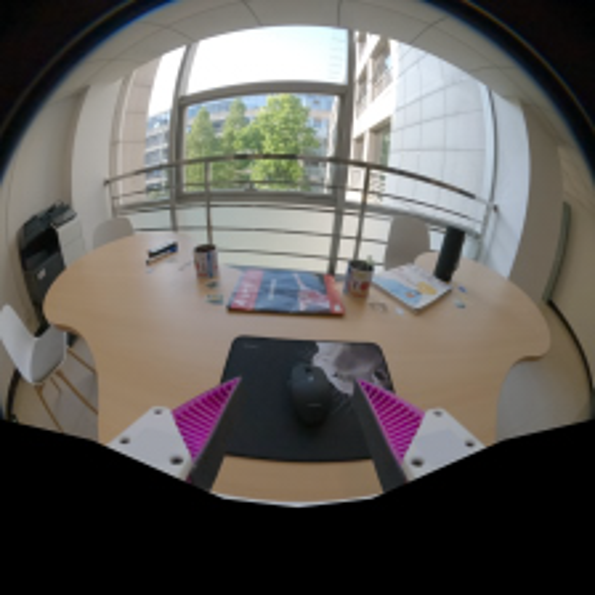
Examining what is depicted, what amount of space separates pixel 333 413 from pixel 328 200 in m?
1.797

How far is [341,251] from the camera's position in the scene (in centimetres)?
197.4

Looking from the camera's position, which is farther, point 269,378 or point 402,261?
point 402,261

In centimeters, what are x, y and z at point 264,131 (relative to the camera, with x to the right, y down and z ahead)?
(-27.7, -136.5, 154.8)

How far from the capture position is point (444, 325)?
1.737 feet

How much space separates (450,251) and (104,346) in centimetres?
108.7

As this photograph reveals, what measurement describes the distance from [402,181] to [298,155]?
2.920ft

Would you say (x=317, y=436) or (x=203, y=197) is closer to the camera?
(x=317, y=436)

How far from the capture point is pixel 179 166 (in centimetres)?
166.3

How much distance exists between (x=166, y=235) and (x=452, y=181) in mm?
3019

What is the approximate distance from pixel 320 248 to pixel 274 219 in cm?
46.6

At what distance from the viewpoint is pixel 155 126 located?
60.08 inches

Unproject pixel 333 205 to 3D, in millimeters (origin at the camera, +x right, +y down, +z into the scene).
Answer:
(296, -758, 1826)

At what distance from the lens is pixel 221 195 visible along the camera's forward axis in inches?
71.80

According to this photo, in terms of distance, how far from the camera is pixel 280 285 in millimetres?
639

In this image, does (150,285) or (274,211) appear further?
(274,211)

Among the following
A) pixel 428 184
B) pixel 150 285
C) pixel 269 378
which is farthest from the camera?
pixel 428 184

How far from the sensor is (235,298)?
0.569 meters

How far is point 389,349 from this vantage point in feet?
1.491

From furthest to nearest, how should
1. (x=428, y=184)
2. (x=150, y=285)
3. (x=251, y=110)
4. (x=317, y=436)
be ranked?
(x=428, y=184)
(x=251, y=110)
(x=150, y=285)
(x=317, y=436)

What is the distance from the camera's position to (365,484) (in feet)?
0.730

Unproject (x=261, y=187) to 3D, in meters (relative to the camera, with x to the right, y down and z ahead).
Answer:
(-0.305, -0.922, 1.793)

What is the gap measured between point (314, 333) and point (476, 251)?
2304 mm
